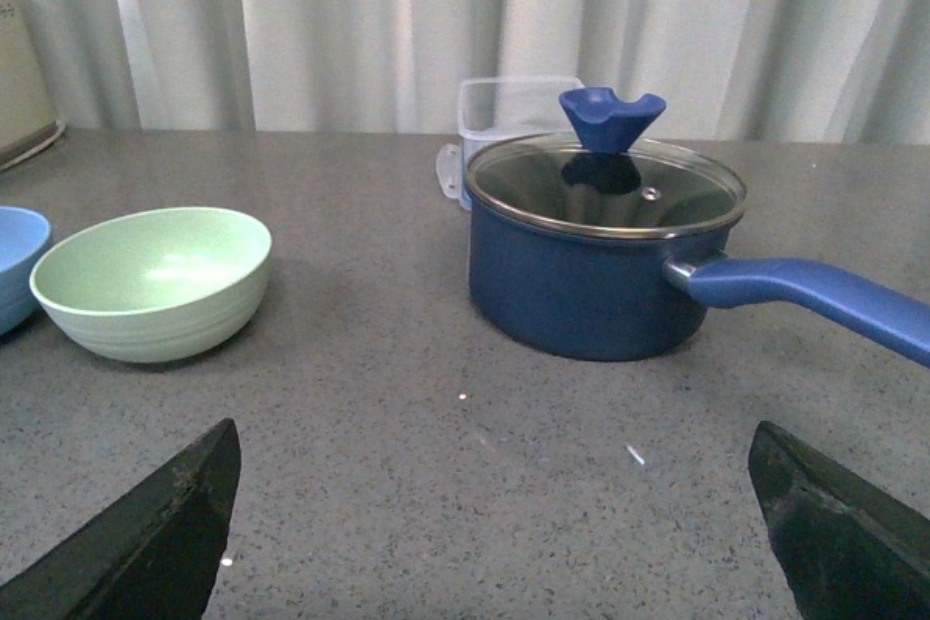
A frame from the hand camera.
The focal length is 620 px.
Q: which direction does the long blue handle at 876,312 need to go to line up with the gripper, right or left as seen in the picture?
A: left
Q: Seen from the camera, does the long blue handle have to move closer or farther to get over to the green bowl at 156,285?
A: farther
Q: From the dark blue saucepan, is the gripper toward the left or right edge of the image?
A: left
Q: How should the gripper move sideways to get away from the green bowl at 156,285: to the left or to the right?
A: right
